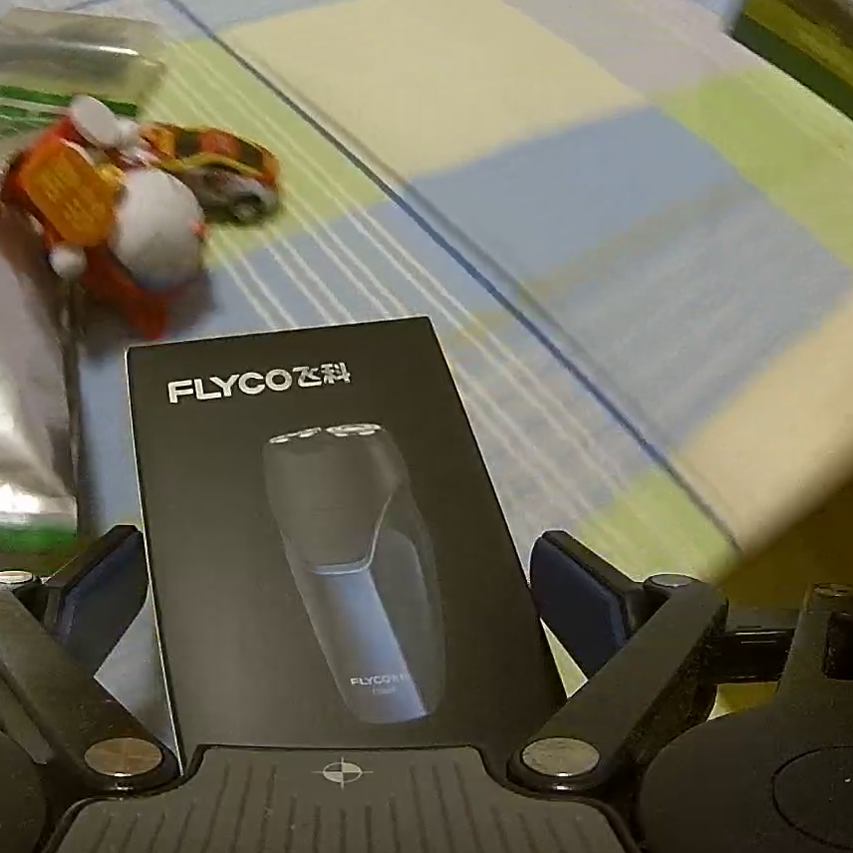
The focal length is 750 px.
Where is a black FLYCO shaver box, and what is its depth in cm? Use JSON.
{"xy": [334, 567], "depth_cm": 12.9}
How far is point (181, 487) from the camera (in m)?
0.138
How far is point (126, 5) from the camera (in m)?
0.360
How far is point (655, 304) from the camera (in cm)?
26.3
